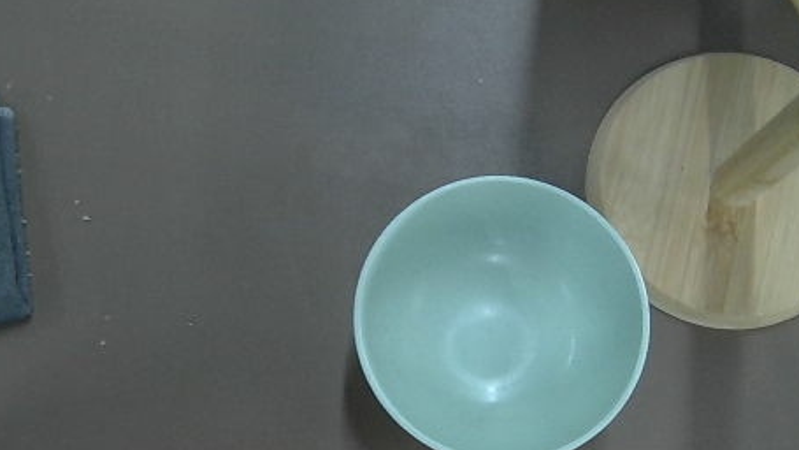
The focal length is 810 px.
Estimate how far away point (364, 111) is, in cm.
44.3
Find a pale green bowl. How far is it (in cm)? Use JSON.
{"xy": [503, 313], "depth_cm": 41.8}
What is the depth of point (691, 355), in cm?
42.5
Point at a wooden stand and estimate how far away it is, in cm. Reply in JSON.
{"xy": [729, 164], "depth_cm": 40.3}
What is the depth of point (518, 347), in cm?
41.6
